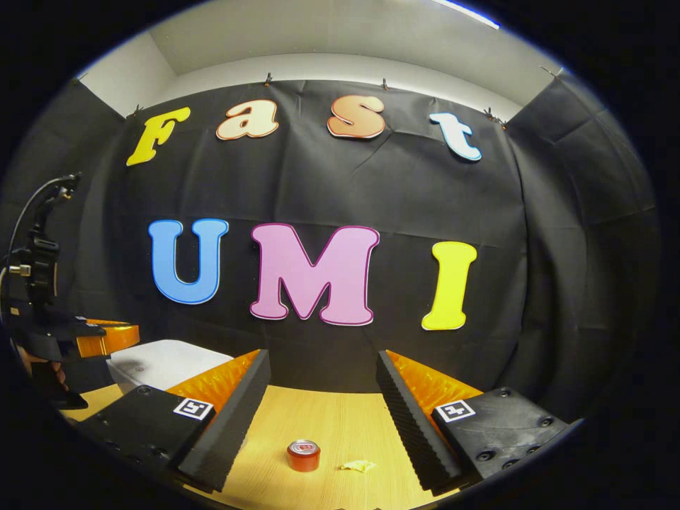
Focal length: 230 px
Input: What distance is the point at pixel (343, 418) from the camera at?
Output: 50 cm
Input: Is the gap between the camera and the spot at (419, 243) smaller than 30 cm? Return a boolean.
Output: False
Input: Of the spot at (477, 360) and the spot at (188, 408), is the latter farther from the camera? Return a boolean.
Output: False
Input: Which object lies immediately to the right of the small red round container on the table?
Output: A small crumpled yellow item
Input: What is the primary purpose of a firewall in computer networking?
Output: Filtering network traffic for security
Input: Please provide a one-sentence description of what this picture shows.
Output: Two black and orange gripper jaws extend over a wooden table holding small objects, in front of a black cloth backdrop bearing large colourful letters that spell "Fast UMI".
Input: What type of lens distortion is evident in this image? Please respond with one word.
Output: Fisheye
